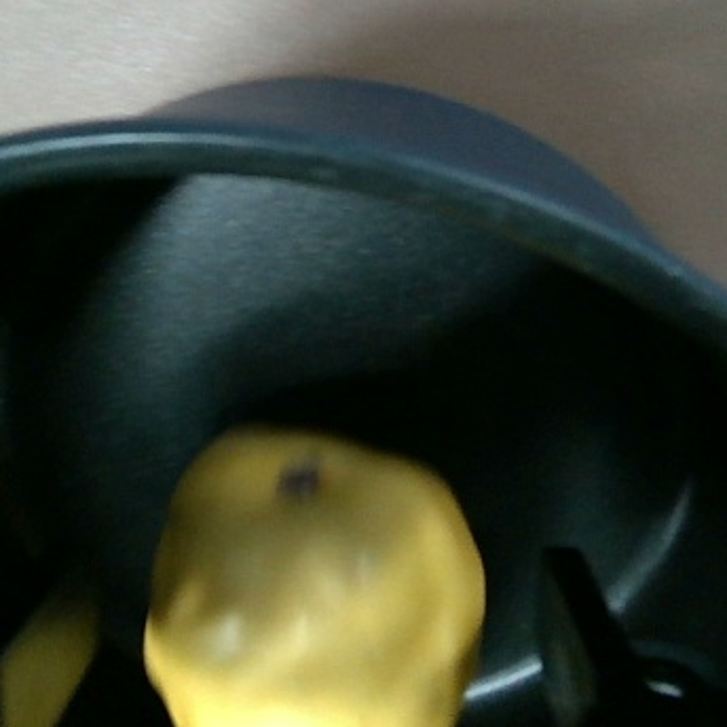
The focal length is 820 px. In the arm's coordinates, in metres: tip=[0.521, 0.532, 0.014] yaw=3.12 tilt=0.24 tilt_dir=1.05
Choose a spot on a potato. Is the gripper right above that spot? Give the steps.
Potato: pixel (322, 597)
Going straight down, the gripper lands at: (323, 569)
Error right in the image ≈ 0.005 m
Error up in the image ≈ 0.016 m (as if seen from straight overhead; perspective puts the point's pixel below the landing spot)
Image right, in the arm's axes = (cos(yaw), sin(yaw)) = (cos(3.12), sin(3.12)) = (-1.000, 0.022)
Image up, in the arm's axes = (-sin(yaw), cos(yaw)) = (-0.022, -1.000)
Move = error right · image right + error up · image up = 0.005 · (-1.000, 0.022) + 0.016 · (-0.022, -1.000) = (-0.005, -0.016) m
Target = tip + move = (0.521, 0.532) + (-0.005, -0.016) = (0.516, 0.516) m
Length of the move = √((-0.005)² + (-0.016)²) = 0.017 m
Lined up (within 0.02 m)? 0.017 < 0.02, so yes
